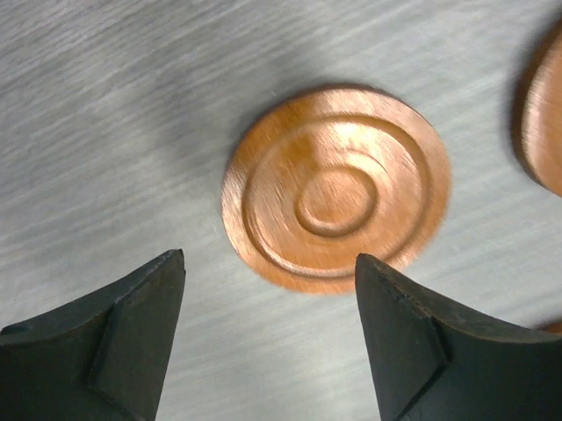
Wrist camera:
i need the depth for the surface at (87, 86)

158 mm

i need the depth for the surface at (50, 208)

184 mm

i need the depth for the surface at (93, 334)

75 mm

i need the depth for the surface at (414, 117)

169 mm

i need the depth for the surface at (324, 80)

165 mm

i need the depth for the surface at (208, 171)

181 mm

Estimate the real-world distance between the surface at (208, 171) and the surface at (50, 208).

81 mm

If you stretched a string from the surface at (93, 334) straight to the surface at (95, 156), how long would it be?

120 mm

